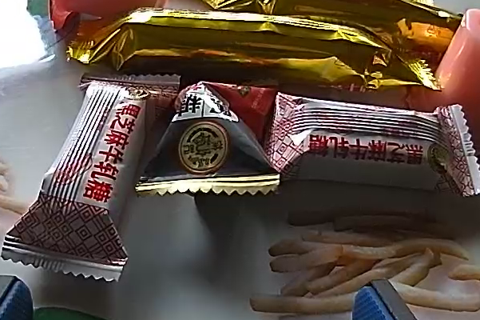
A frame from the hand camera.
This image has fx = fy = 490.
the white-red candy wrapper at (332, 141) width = 0.024 metres
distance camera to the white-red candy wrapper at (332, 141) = 0.138 metres
